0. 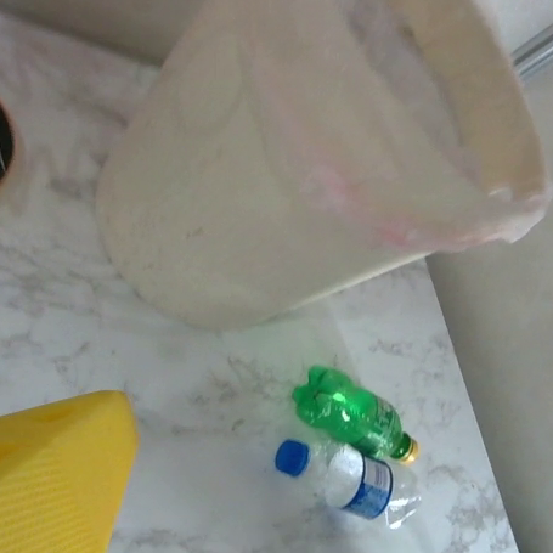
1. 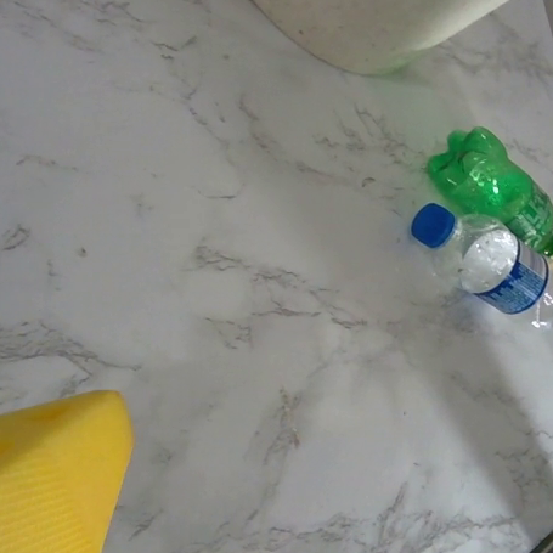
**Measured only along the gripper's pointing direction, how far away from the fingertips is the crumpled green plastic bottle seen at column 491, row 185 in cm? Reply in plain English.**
Estimated 29.0 cm.

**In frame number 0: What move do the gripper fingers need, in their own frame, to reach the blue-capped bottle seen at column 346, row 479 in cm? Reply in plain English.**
It needs 0.2 cm left, 31.4 cm down and 21.9 cm forward.

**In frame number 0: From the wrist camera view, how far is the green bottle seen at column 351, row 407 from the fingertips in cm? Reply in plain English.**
38.6 cm, roughly.

